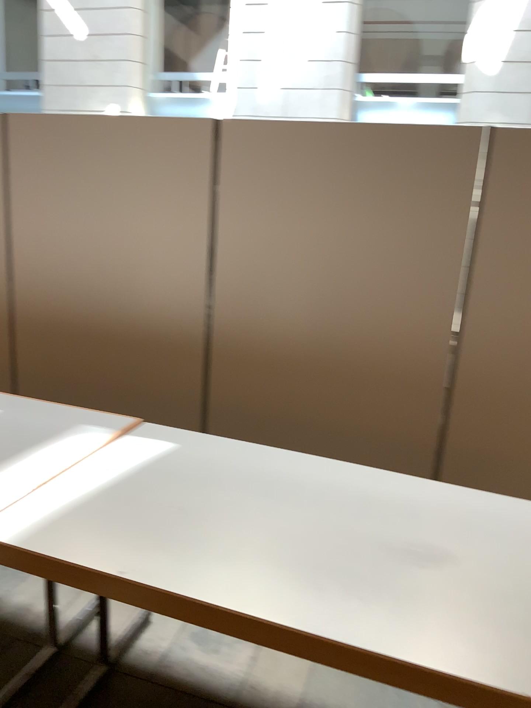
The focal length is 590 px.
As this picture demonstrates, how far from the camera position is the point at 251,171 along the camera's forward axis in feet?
9.26

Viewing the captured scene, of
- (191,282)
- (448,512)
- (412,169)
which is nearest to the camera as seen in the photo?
(448,512)

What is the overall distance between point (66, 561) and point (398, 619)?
759mm

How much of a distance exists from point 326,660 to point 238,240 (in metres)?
2.07

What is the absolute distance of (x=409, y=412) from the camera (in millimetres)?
2840

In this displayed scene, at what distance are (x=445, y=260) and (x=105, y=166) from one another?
1.77 m

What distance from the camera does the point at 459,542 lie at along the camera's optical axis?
1540 mm

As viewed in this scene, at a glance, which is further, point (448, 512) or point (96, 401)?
point (96, 401)

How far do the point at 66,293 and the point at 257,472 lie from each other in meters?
1.91

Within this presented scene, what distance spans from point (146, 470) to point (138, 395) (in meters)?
1.48

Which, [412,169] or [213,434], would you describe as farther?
[213,434]

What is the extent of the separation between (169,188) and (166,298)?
0.56 metres

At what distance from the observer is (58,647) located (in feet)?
7.07

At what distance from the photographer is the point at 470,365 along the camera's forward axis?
2.71m

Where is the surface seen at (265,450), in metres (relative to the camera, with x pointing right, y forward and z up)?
(0.00, 2.06, -0.37)

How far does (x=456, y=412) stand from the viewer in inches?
109

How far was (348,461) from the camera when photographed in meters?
2.94

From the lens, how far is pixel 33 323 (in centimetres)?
339

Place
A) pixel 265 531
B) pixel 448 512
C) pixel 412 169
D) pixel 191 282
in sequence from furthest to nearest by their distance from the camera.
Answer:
pixel 191 282 → pixel 412 169 → pixel 448 512 → pixel 265 531

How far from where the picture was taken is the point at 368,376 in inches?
113

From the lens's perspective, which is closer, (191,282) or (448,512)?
(448,512)

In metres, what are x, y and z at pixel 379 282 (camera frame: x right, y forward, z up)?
(0.54, 2.75, 0.30)

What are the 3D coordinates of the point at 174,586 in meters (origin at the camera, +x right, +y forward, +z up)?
(-0.20, 1.29, -0.53)
